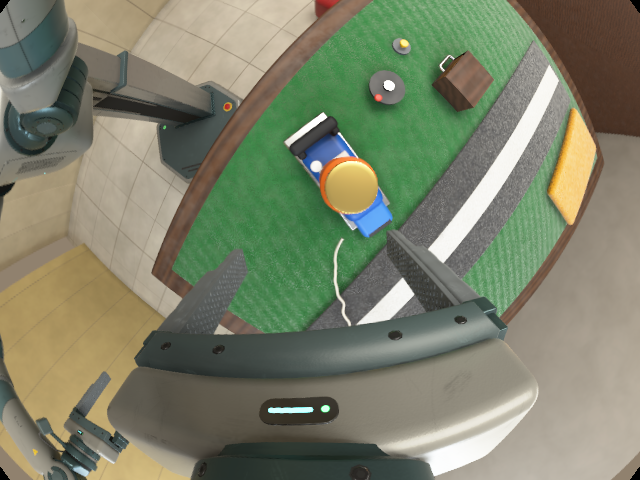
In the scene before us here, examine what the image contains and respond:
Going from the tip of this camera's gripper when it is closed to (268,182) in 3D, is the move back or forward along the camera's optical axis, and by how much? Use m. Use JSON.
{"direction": "forward", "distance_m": 0.429}

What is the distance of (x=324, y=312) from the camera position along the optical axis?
0.76 metres

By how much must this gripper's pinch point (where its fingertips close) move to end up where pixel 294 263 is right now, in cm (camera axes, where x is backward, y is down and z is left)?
(-51.1, 6.1, 7.4)

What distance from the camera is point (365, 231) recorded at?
635 millimetres

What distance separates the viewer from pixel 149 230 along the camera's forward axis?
1485 millimetres

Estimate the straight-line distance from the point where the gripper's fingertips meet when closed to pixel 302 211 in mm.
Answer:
470

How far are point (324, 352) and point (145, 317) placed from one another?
224.5cm

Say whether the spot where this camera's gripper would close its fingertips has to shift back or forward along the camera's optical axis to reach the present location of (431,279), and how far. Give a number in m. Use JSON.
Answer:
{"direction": "back", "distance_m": 0.092}

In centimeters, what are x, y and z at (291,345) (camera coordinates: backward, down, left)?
(-7.0, 3.4, 0.9)

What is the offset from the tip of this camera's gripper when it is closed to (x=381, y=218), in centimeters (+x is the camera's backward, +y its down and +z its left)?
(-41.4, -6.9, -17.1)

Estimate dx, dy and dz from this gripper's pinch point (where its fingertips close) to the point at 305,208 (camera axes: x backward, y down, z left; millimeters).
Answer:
(-456, -100, 37)

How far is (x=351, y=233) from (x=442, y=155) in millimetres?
369

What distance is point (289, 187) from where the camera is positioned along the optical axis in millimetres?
643

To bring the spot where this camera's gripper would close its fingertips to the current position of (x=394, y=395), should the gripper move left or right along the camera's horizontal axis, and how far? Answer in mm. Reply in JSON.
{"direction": "right", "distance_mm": 22}

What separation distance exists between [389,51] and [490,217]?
0.62m

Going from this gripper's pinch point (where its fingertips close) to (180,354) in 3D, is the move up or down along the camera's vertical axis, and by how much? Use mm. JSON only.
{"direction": "down", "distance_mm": 29}

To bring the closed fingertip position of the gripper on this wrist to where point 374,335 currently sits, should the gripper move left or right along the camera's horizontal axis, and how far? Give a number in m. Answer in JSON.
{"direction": "right", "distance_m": 0.022}

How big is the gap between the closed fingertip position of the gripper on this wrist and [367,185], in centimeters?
23.4

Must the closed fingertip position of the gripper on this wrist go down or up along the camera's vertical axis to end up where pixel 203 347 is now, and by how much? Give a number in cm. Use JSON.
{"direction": "down", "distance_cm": 2.7}

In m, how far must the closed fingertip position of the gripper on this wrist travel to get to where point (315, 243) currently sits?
0.49
